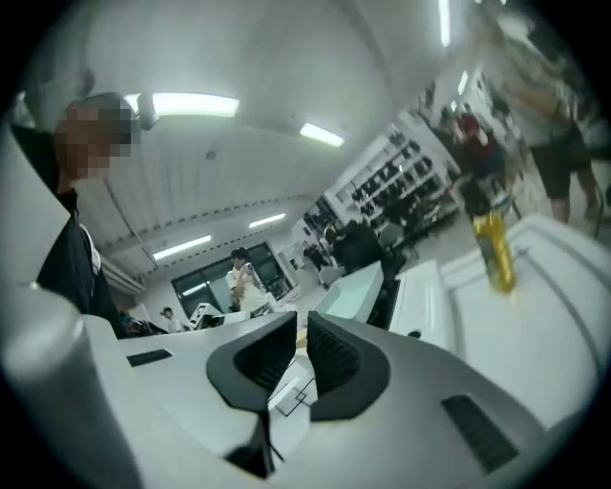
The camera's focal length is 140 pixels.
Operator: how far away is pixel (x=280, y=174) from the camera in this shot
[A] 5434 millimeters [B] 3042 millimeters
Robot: B
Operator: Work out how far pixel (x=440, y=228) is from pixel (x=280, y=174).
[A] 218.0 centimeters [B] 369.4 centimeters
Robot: B
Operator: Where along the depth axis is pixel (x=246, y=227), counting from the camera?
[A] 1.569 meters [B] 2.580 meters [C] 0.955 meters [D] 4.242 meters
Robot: D
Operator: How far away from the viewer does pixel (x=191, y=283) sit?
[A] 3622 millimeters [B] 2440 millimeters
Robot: A
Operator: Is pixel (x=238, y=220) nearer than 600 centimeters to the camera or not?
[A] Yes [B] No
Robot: A
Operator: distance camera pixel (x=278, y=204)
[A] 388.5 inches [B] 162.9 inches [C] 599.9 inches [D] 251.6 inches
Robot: B
